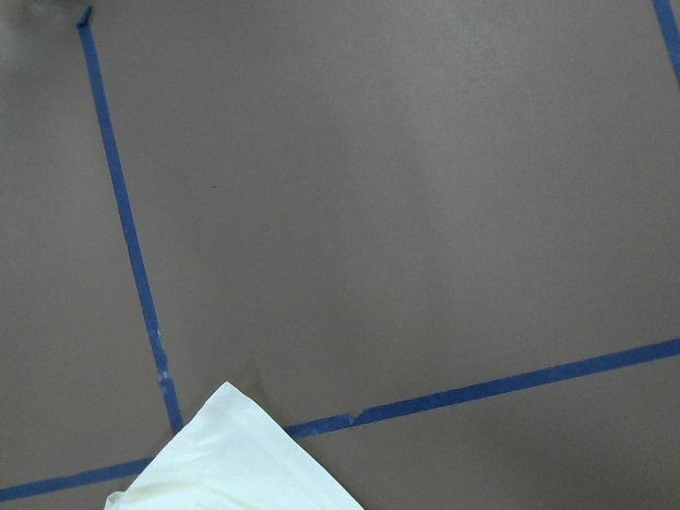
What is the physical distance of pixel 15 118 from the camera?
1.328ft

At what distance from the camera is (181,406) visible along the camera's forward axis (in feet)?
1.215

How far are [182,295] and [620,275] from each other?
30.2 cm

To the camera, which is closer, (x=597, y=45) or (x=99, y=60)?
(x=597, y=45)

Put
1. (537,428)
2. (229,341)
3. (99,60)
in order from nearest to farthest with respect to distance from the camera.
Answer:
1. (537,428)
2. (229,341)
3. (99,60)

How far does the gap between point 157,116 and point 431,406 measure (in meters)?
0.292

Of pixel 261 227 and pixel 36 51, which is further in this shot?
pixel 36 51

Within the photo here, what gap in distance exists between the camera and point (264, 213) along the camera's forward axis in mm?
367

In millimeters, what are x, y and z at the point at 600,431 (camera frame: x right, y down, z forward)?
(168, 114, 324)

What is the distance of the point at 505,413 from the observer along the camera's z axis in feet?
1.093

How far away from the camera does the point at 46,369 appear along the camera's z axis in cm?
39.0

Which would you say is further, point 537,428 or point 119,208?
point 119,208

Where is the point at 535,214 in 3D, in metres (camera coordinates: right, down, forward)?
(0.130, -0.027, 0.336)

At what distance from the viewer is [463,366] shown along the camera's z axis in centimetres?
33.9

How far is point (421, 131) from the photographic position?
351 mm

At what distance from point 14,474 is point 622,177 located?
0.493 metres

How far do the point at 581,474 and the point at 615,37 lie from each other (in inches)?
11.29

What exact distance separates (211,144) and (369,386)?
21.0 centimetres

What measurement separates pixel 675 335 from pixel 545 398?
90 millimetres

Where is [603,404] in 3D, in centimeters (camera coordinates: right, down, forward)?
(16.9, 9.6, 32.4)

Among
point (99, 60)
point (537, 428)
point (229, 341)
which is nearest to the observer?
point (537, 428)

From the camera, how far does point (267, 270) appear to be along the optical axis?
1.197 ft

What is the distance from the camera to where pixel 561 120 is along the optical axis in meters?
0.336
